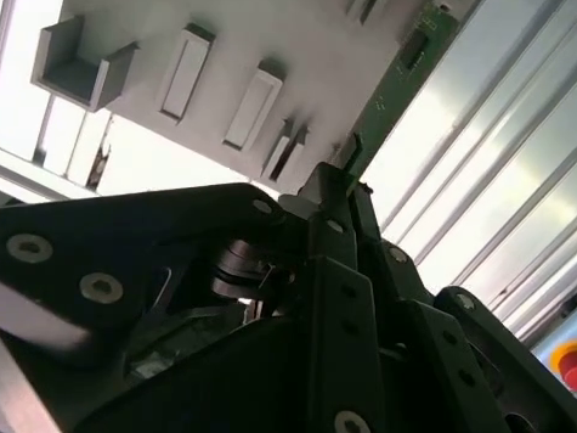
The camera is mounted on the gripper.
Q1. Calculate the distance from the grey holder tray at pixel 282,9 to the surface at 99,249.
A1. 23.0cm

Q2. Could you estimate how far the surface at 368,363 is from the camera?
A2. 7.8cm

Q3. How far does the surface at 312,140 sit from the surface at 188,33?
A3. 9.8cm

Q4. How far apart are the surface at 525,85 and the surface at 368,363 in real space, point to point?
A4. 27.3cm

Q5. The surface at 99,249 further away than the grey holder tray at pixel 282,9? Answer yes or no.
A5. no

